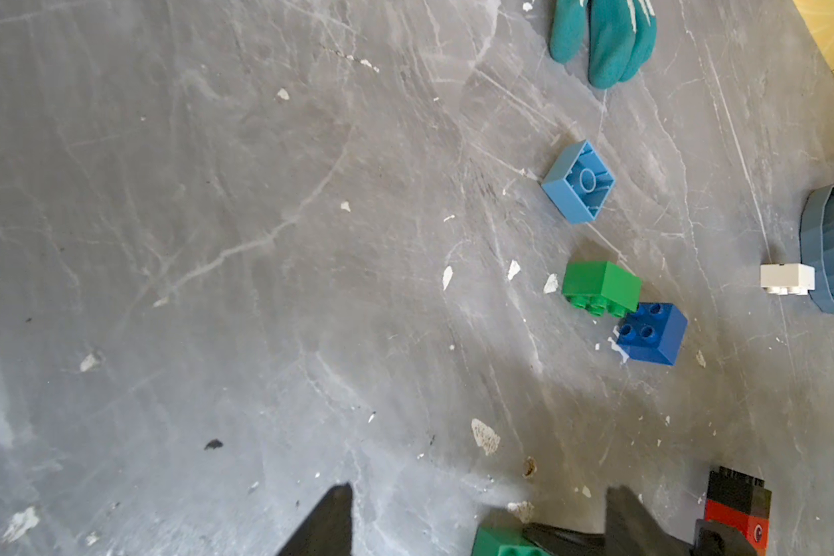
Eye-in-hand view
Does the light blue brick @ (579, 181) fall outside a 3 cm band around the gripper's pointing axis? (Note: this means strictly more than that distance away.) yes
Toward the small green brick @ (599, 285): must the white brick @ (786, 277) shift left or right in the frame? left
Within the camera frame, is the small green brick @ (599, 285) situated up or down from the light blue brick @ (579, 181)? down
